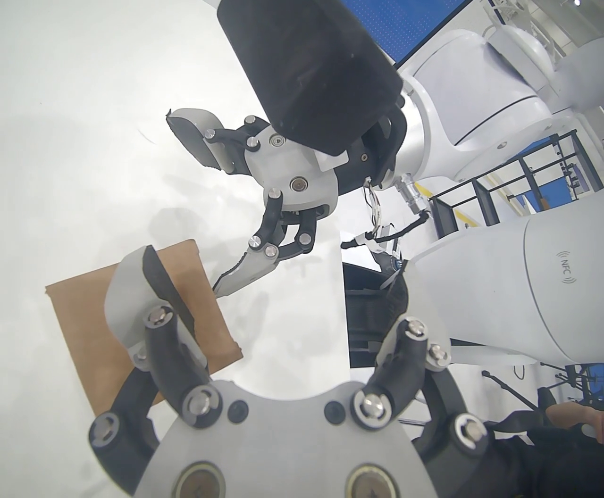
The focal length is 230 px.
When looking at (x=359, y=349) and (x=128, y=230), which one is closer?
(x=128, y=230)

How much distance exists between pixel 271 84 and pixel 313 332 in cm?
28.3

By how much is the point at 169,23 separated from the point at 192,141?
0.986 ft

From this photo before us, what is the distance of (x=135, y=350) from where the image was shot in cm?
8.1

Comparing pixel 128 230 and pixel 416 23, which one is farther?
pixel 416 23

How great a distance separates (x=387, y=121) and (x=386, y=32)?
10.576ft

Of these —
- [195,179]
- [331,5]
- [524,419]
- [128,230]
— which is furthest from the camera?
[524,419]

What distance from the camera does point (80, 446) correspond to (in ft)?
0.477

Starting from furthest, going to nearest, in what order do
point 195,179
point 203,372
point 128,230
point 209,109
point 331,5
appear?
point 209,109 → point 195,179 → point 128,230 → point 203,372 → point 331,5

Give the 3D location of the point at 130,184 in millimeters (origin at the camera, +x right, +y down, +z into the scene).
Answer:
(-158, -69, 220)

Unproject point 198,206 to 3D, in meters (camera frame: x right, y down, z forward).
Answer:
(-0.103, -0.053, 0.255)

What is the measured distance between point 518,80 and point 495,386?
2817mm

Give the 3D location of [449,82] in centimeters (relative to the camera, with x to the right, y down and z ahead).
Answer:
(11.4, -12.1, 15.0)

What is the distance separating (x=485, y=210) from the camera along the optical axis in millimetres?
1742

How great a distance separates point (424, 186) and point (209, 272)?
2.488 meters

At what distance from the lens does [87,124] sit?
211mm

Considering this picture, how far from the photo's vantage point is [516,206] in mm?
3687

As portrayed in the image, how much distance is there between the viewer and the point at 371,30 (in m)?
2.227

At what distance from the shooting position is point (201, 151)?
0.618ft

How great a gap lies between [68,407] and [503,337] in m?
0.485

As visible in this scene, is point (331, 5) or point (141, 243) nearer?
point (331, 5)

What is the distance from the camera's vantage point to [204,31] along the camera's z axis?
344 mm

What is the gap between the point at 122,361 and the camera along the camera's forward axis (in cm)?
11.5
